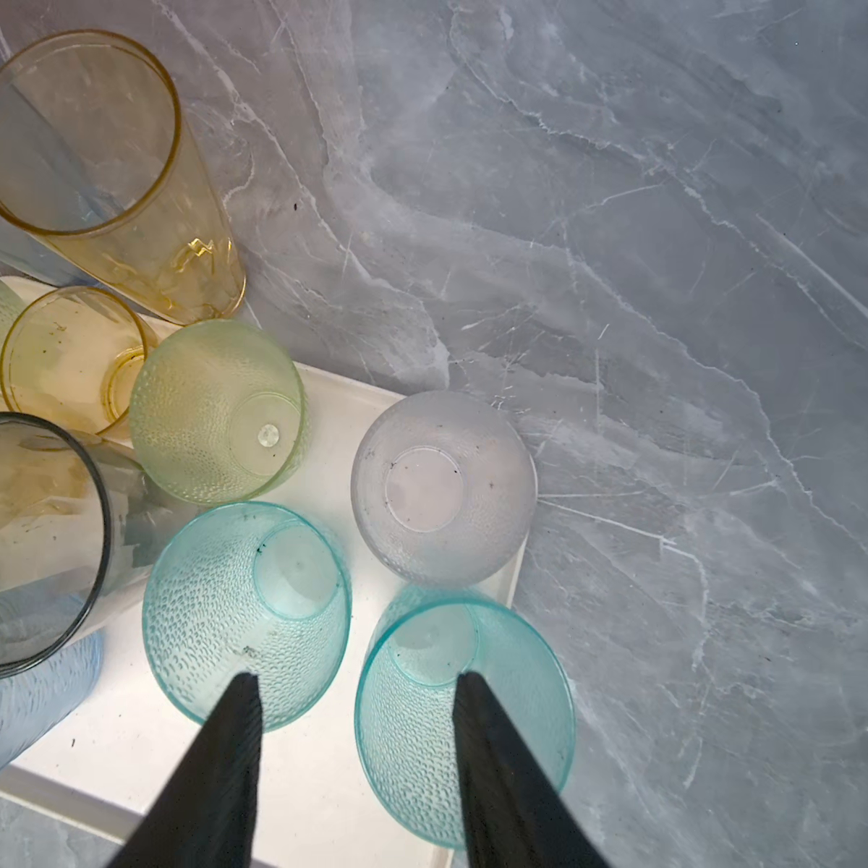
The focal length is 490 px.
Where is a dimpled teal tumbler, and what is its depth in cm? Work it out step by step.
Location: (234, 610)
Opposite edges: (145, 602), (348, 626)
Apparent size = sqrt((348 - 145)**2 + (626 - 602)**2) = 204 px
Actual size ~ 7.9 cm
Distance = focal length * actual size / apparent size = 490 * 7.9 / 204 = 19.0 cm
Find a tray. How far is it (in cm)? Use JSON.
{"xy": [90, 775], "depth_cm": 28.4}
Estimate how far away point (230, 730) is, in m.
0.077
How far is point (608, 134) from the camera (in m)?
0.333
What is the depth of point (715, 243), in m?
0.320
